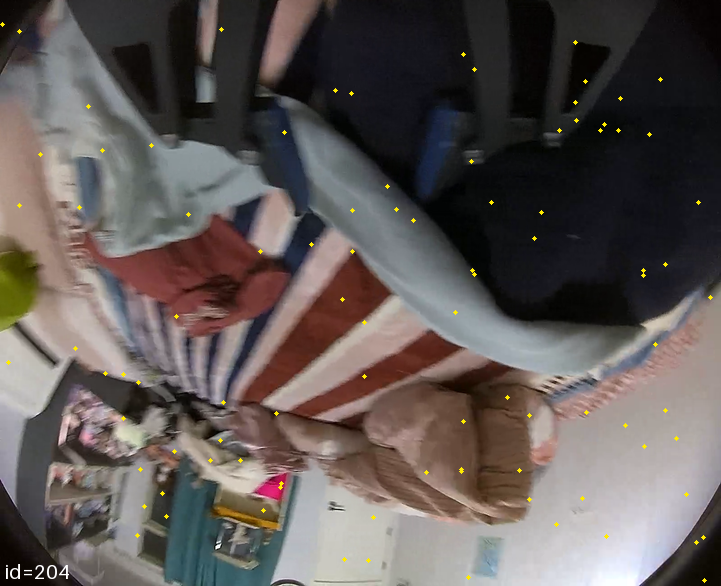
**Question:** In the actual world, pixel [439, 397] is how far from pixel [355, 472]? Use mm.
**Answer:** around 374 mm

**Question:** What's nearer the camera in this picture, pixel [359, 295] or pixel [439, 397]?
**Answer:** pixel [359, 295]

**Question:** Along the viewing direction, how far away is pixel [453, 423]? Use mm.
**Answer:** around 391 mm

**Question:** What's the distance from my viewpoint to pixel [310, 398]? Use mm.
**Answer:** around 668 mm

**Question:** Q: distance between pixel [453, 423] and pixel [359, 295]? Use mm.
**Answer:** around 267 mm

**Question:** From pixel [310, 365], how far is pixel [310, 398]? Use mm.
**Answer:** around 213 mm

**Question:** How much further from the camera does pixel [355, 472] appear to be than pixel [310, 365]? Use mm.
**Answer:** around 88 mm

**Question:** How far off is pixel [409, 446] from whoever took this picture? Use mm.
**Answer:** around 453 mm

